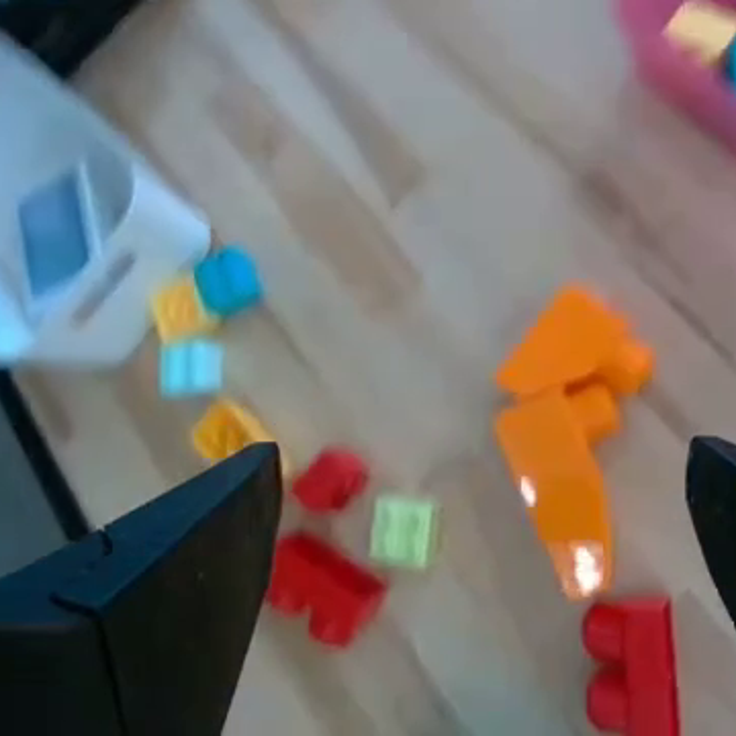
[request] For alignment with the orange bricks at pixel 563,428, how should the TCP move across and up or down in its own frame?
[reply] right 4.9 cm and down 8.5 cm
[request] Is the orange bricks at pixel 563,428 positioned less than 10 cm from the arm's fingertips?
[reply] no
